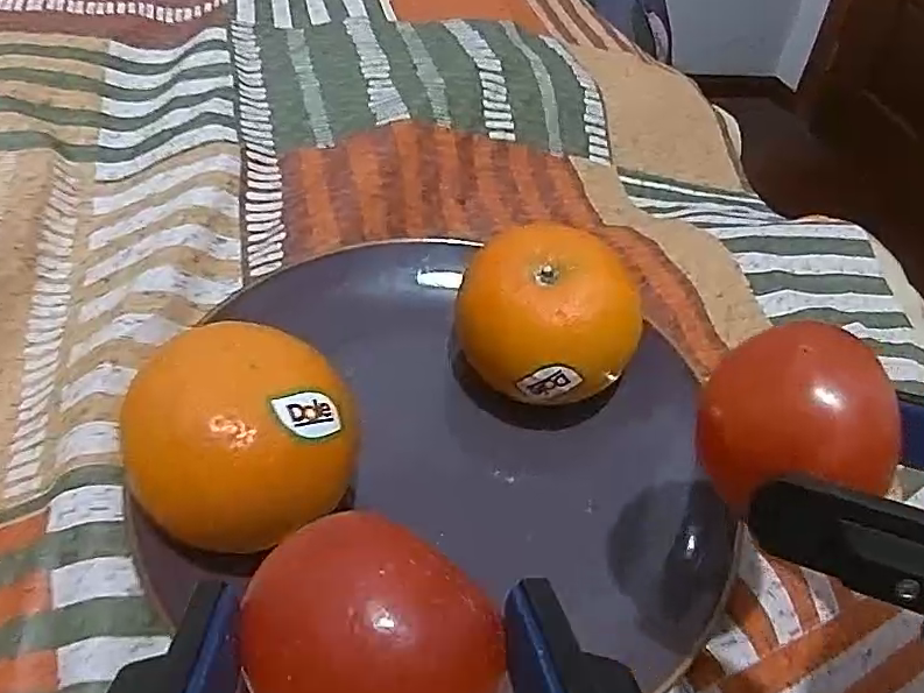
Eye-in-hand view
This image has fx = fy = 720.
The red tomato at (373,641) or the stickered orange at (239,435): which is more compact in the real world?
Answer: The red tomato
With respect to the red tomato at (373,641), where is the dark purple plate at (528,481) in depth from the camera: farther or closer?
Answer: Farther
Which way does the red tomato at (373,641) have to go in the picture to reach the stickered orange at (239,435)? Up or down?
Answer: Up
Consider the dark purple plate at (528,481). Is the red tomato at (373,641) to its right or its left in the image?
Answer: Left
